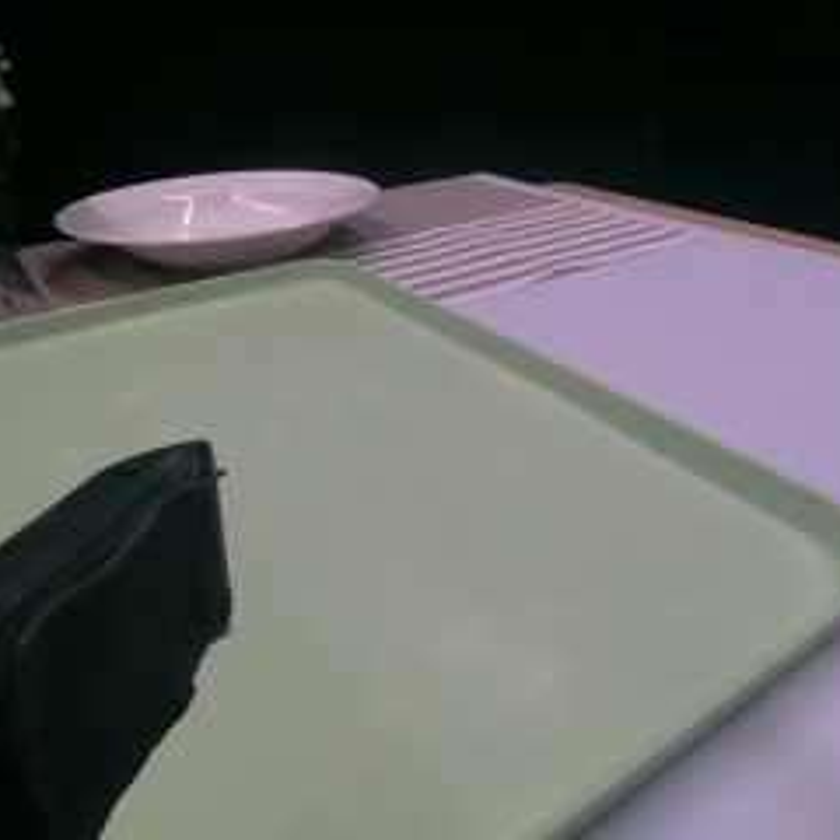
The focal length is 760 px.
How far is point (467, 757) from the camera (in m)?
0.168
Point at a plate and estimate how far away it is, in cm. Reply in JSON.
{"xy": [218, 218], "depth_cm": 59.2}
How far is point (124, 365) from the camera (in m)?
0.362
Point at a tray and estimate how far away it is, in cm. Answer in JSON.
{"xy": [533, 579], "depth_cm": 21.9}
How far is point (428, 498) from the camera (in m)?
0.257
